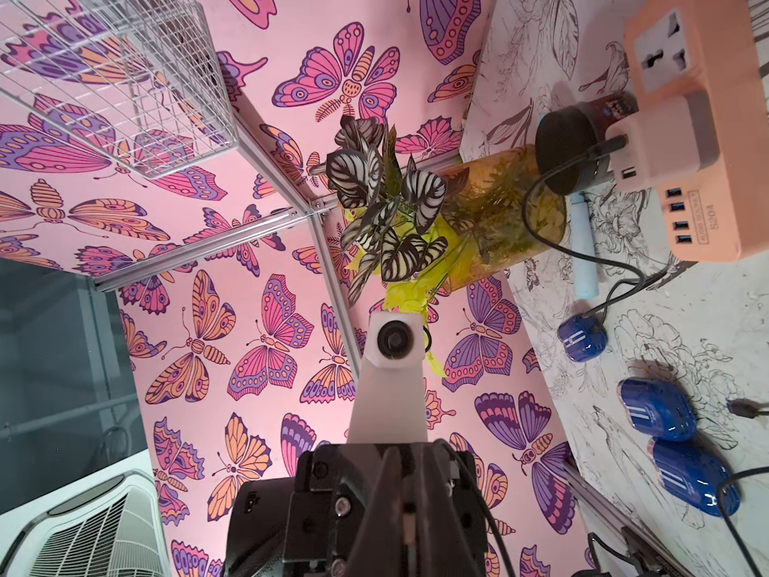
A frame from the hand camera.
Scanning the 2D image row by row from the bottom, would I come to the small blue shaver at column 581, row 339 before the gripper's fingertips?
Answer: Nope
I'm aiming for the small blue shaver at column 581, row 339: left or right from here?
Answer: right
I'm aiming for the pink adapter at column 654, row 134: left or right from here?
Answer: right
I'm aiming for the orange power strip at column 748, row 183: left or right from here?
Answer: right
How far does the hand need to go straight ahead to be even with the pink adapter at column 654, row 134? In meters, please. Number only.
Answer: 0.135
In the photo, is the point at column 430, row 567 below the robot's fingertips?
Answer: Yep
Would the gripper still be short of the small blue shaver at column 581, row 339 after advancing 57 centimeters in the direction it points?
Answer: Nope
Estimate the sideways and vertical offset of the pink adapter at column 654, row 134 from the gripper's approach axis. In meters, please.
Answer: right: 0.136, up: 0.076
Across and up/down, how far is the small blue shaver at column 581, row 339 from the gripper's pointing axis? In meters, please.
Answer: right: 0.220, down: 0.159
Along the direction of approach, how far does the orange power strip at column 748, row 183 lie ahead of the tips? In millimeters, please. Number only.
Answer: 130
